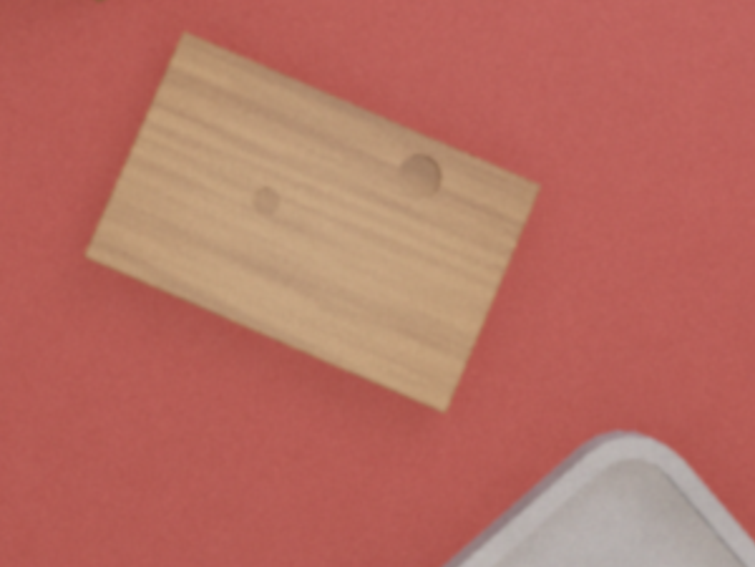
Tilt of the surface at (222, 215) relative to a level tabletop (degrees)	0°
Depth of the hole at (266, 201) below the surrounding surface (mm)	4 mm
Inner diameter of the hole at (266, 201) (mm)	9 mm
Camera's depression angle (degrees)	86°
